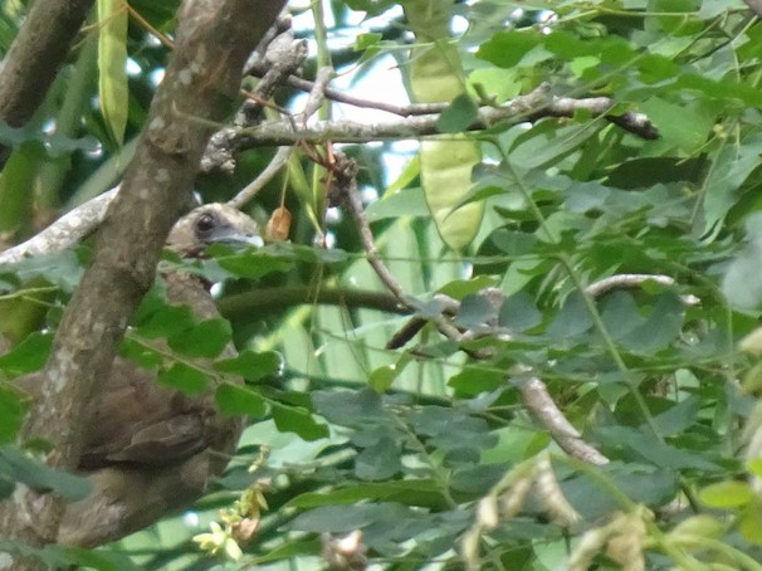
* **est. length of the thin twig at (462, 336) (feet):** 1
* **measured depth of the tree branch at (414, 125) (feet):** 6
* **viewer distance to the thin twig at (462, 336) (feet):** 6
